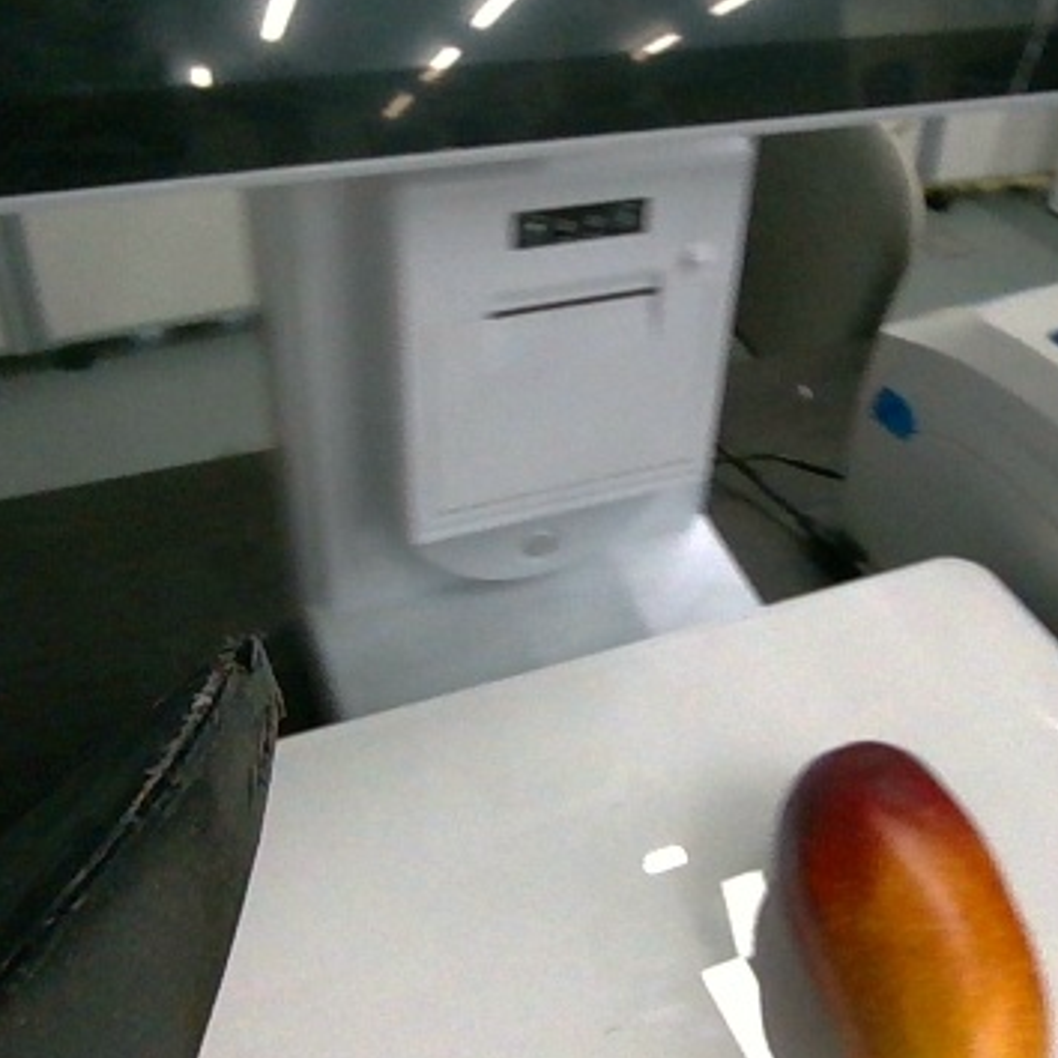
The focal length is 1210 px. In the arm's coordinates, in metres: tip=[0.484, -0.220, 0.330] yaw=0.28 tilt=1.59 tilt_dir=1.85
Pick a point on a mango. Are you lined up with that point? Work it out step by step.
Mango: at (913, 930)
Spot straight below the gripper: below the image
Error right in the image ≈ 0.078 m
Error up in the image ≈ 0.123 m
Image right, in the arm's axes = (cos(yaw), sin(yaw)) = (cos(0.28), sin(0.28)) = (0.961, 0.276)
Image up, in the arm's axes = (-sin(yaw), cos(yaw)) = (-0.276, 0.961)
Move = error right * image right + error up * image up = 0.078 * (0.961, 0.276) + 0.123 * (-0.276, 0.961) = (0.041, 0.140) m
New position = tip + move = (0.484, -0.220) + (0.041, 0.140) = (0.525, -0.080) m
Distance to move = sqrt(0.041^2 + 0.140^2) = 0.146 m
Lined up (within 0.02 m)? 0.146 >= 0.02, so no
